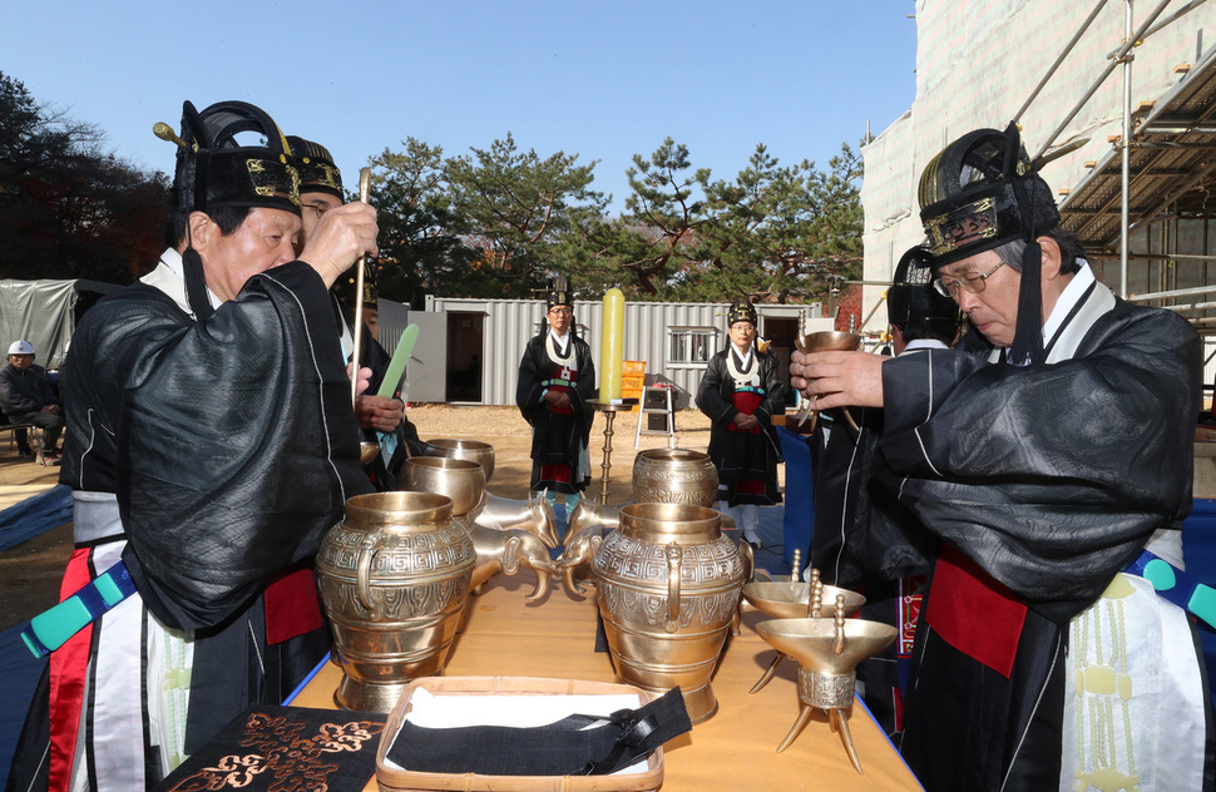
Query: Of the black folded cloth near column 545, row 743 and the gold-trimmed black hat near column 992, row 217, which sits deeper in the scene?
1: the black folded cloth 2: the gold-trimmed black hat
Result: 2
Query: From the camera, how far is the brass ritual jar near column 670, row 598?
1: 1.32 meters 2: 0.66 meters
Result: 1
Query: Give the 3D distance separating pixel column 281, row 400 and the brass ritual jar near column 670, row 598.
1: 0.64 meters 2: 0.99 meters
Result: 1
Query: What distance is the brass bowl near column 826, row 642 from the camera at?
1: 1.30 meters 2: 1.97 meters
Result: 1
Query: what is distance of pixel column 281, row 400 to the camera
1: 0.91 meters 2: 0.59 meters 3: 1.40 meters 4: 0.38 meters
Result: 3
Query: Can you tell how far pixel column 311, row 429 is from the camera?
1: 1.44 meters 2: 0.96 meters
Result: 1
